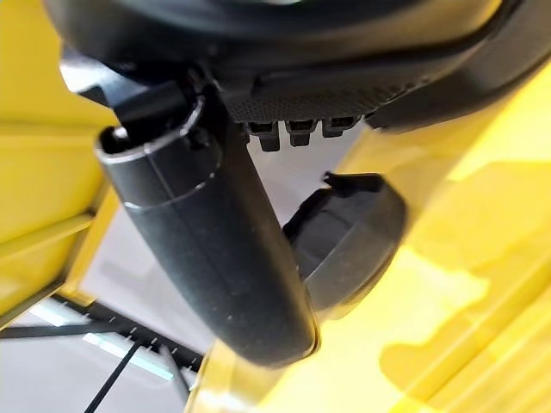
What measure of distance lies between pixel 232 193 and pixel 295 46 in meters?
0.030

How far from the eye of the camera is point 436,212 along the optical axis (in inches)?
7.04

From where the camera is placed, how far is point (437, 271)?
14.9 cm

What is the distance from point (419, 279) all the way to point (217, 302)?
13.8 cm

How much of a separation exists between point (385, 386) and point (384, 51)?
15.6 centimetres

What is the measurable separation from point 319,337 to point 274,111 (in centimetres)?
6.8

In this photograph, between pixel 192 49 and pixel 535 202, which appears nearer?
pixel 192 49

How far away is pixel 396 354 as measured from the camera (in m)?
0.142

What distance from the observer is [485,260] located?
12.9cm

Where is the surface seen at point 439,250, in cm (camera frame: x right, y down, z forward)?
(10.0, 2.2, 15.7)

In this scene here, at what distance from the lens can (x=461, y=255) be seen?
14.4cm

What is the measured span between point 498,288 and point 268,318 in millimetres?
114

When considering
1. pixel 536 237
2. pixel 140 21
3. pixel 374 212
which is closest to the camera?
pixel 140 21

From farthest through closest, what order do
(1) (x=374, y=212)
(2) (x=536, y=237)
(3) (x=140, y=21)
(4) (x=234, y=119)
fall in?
1. (1) (x=374, y=212)
2. (2) (x=536, y=237)
3. (4) (x=234, y=119)
4. (3) (x=140, y=21)

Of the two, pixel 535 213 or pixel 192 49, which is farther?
pixel 535 213

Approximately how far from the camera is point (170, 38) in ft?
0.150

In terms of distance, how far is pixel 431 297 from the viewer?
14.1 cm

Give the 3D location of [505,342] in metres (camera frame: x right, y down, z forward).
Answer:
(0.093, 0.052, 0.103)

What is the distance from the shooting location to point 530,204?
0.414 feet

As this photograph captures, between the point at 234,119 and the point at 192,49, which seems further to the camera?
the point at 234,119

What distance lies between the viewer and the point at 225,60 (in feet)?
0.162

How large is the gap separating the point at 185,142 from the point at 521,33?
227 mm

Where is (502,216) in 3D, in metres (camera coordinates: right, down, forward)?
(0.119, 0.001, 0.136)
